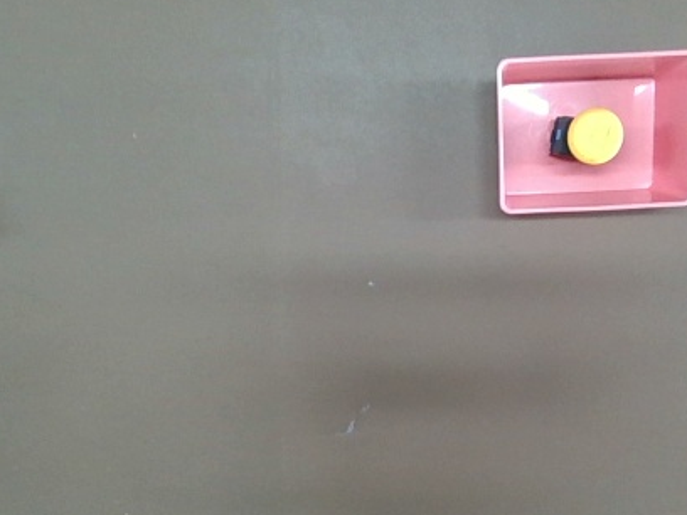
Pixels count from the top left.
> Give the depth of the spot at (197, 392) relative to the camera.
Roughly 0.599 meters.
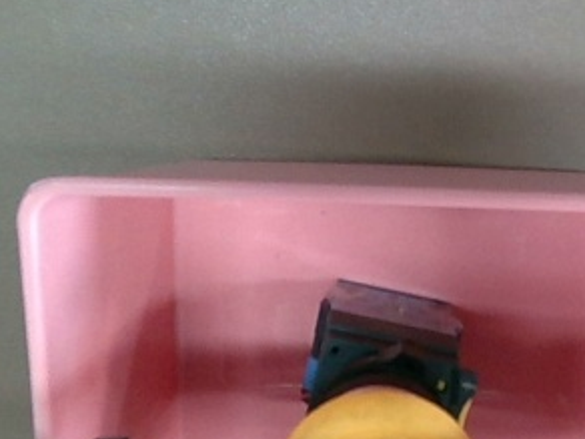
> Give the depth of the spot at (1, 3) relative to the camera.
Roughly 0.215 meters.
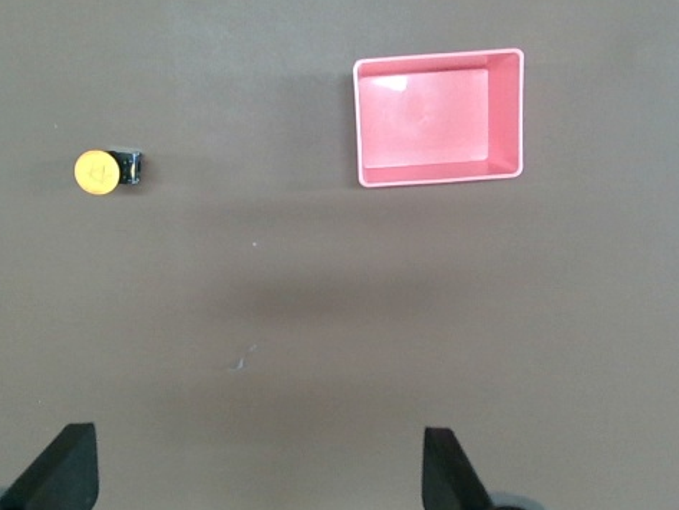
> Give the depth of the spot at (485, 270) relative to the camera.
Roughly 0.590 meters.
